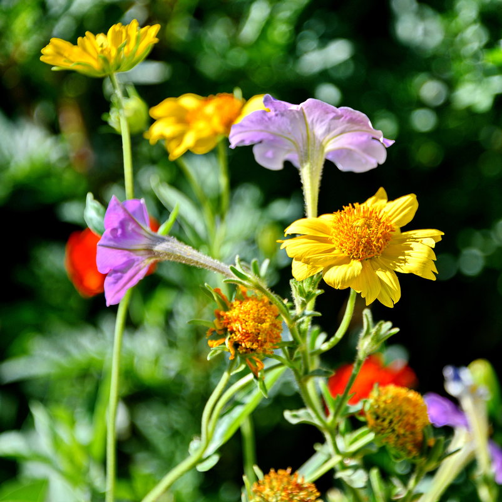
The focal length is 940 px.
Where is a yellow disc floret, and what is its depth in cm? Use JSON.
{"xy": [247, 328], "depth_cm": 26.7}
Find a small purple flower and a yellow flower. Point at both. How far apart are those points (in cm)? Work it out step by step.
Small purple flower: at (310, 135), depth ≈ 29.6 cm
Yellow flower: at (363, 247), depth ≈ 27.1 cm
Difference in the image plane ≈ 3.8 cm
Depth difference = 29.6 - 27.1 = 2.5 cm
Total distance = sqrt(difference in the image plane^2 + depth difference^2) = sqrt(3.8^2 + 2.5^2) = 4.5 cm
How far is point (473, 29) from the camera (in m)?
0.417
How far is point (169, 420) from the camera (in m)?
0.437
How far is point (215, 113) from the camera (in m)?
0.372
